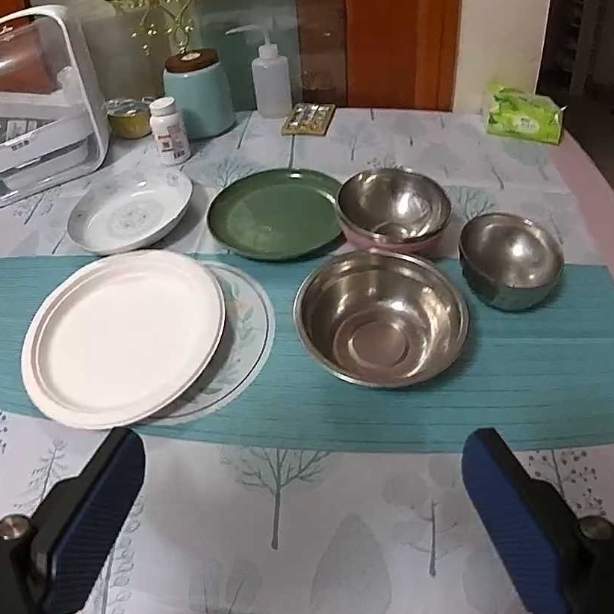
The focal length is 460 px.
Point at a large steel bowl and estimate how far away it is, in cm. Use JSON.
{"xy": [380, 317], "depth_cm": 44.2}
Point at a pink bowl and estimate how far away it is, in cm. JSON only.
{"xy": [388, 242], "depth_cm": 43.2}
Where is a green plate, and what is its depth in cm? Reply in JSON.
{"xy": [273, 223], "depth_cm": 54.7}
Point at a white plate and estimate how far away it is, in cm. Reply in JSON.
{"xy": [122, 337], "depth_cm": 45.1}
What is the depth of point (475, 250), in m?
0.44
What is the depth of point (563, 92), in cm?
254.8
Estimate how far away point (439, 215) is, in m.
0.45
